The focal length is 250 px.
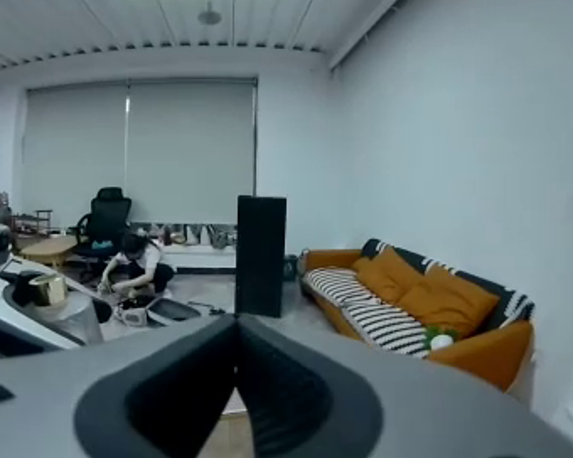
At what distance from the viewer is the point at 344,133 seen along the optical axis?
127.61 inches

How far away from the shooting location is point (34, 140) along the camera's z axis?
2.524 meters

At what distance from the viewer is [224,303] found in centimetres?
257.5

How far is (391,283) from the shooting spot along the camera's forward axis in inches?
74.78

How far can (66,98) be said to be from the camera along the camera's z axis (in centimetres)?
255.7

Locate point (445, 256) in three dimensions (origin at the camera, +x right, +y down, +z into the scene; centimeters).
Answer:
(114.6, 21.9, 175.8)

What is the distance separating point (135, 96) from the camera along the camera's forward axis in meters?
2.839

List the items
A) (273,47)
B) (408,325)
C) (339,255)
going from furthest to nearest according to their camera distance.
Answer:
(273,47) → (339,255) → (408,325)

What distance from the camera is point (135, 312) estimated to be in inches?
73.48

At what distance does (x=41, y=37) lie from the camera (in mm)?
1638

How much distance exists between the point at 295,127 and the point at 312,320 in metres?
2.374

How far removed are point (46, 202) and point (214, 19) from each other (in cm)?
350.8

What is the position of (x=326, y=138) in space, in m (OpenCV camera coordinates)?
(0.565, -1.208, 3.343)

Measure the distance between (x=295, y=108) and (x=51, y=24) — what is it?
10.680ft

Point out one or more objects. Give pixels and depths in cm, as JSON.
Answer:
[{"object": "container", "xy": [42, 290], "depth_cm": 14.0}]

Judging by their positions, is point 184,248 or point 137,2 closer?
point 137,2

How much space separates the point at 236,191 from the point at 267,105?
1246 millimetres
